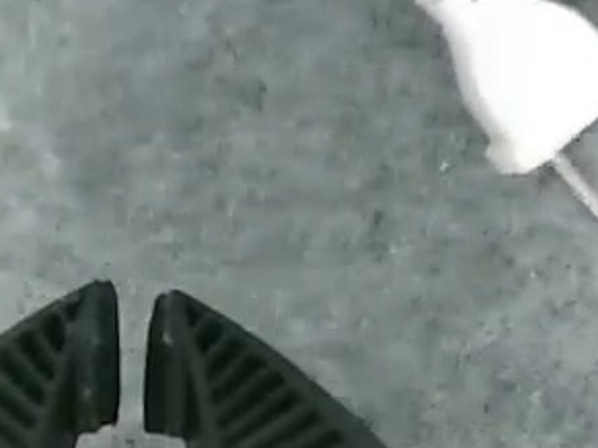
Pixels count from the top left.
How far does the surface at (7,25) lie from the point of view of this shot (metres)? Digits only.
=> 0.144
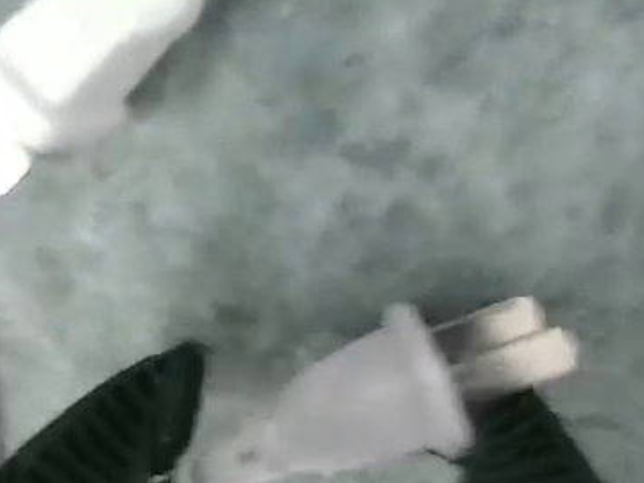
How far does the surface at (381,101) lie from the point of view of this shot (metres)? Digits only.
=> 0.094
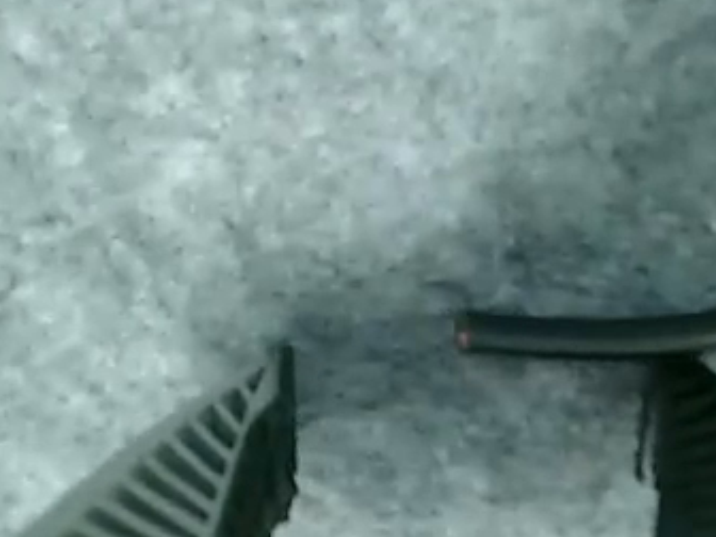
How far does the surface at (256,41) lie from the point of view of this shot (metres)? Digits only.
=> 0.135
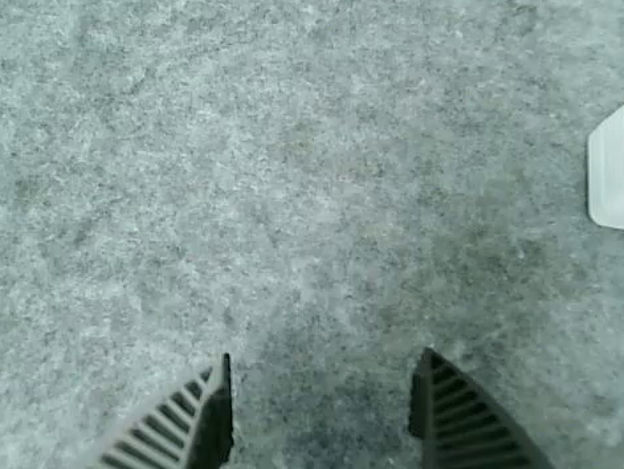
How far does the surface at (264,45) lie from the point of view of this shot (metres)? Digits only.
=> 0.186
